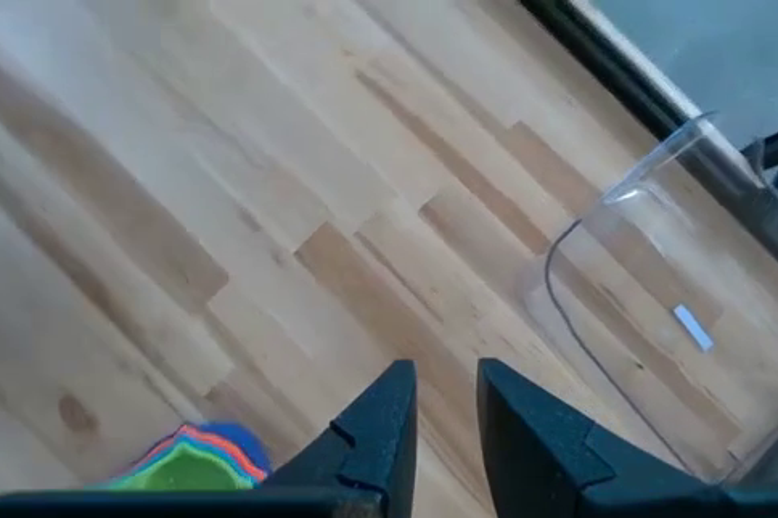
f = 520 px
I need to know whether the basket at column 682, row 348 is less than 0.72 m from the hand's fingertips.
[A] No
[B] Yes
[B] Yes
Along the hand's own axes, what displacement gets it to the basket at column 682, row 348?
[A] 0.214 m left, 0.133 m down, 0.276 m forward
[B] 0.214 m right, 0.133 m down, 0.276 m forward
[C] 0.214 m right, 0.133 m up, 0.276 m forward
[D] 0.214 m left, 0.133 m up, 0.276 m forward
[B] 0.214 m right, 0.133 m down, 0.276 m forward
